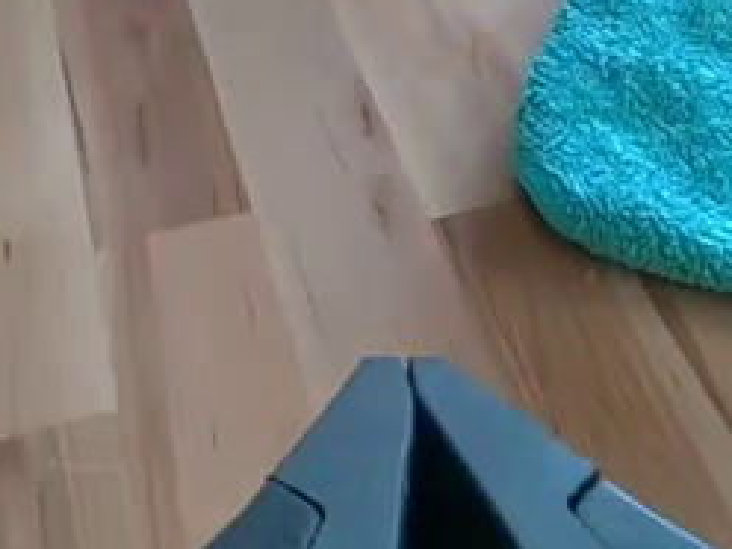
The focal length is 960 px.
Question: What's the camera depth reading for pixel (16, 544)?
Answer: 20.6 cm

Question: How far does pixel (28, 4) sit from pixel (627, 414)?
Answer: 23.0 cm

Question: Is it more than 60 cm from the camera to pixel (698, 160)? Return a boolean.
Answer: False

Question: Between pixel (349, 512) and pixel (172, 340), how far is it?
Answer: 17.3 cm

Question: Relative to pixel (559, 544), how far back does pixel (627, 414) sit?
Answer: 15.6 cm

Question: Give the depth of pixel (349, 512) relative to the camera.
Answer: 7.0 cm

